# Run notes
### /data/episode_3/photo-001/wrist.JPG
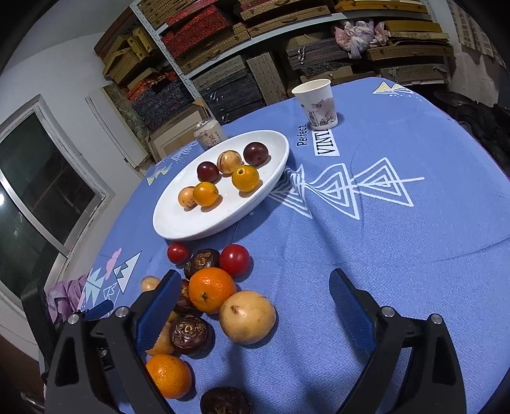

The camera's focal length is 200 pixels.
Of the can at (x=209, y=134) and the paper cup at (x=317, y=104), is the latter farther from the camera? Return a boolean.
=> False
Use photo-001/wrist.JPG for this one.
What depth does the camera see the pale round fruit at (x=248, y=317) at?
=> Around 0.131 m.
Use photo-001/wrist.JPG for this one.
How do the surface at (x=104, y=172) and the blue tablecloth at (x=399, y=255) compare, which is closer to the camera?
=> The blue tablecloth at (x=399, y=255) sits closer.
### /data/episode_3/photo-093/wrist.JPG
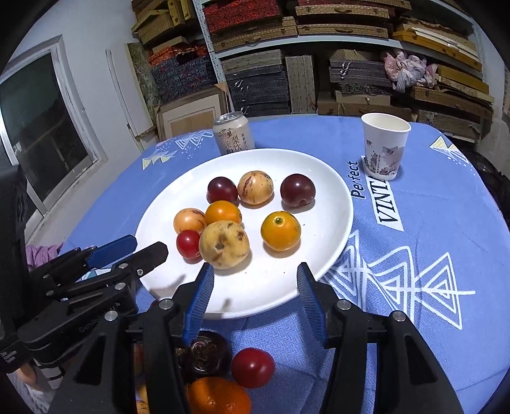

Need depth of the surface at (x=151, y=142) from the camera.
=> It's 1.360 m away.
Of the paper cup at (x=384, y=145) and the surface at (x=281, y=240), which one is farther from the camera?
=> It would be the paper cup at (x=384, y=145).
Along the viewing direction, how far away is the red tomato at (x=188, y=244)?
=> Maybe 0.190 m.
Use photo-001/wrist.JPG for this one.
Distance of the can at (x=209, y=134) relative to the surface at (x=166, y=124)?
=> About 1.224 m, straight-line.
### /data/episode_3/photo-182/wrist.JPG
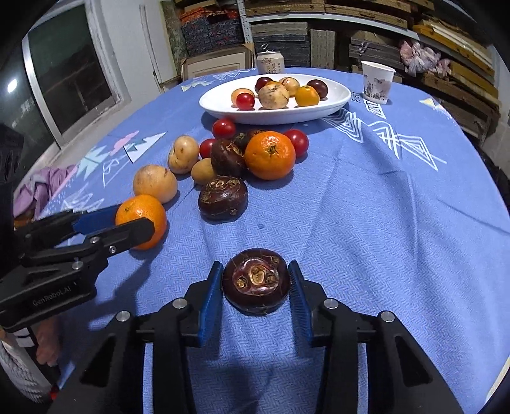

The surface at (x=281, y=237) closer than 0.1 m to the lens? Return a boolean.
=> False
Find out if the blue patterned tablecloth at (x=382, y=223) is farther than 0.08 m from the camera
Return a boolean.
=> True
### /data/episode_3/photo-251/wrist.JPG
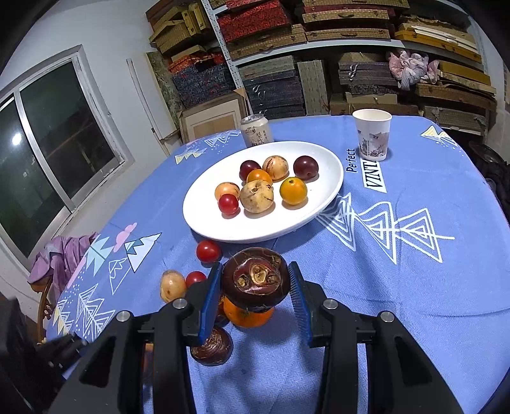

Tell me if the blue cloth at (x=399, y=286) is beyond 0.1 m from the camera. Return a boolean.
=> True
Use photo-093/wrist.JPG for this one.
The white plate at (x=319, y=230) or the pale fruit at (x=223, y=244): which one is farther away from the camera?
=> The white plate is the more distant one.
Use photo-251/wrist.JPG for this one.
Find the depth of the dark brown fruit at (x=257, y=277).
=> I'd say 0.107 m.
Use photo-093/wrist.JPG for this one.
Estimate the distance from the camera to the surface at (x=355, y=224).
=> It's 0.194 m away.
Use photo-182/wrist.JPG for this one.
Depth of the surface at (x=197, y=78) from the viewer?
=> Its depth is about 0.578 m.
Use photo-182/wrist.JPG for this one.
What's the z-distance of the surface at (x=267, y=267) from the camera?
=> It's about 0.110 m away.
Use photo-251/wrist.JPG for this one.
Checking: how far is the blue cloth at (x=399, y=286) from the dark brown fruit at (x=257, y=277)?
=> It's about 0.149 m.
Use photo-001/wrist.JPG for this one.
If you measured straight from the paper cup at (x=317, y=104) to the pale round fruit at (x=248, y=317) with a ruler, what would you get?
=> That's roughly 0.321 m.
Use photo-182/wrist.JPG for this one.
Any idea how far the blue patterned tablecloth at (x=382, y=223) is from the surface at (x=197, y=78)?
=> About 0.760 m, straight-line.
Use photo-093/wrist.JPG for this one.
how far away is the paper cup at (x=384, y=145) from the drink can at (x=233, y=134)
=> About 0.228 m.
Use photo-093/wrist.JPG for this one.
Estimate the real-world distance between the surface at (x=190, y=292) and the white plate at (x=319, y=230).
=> It's about 0.147 m.
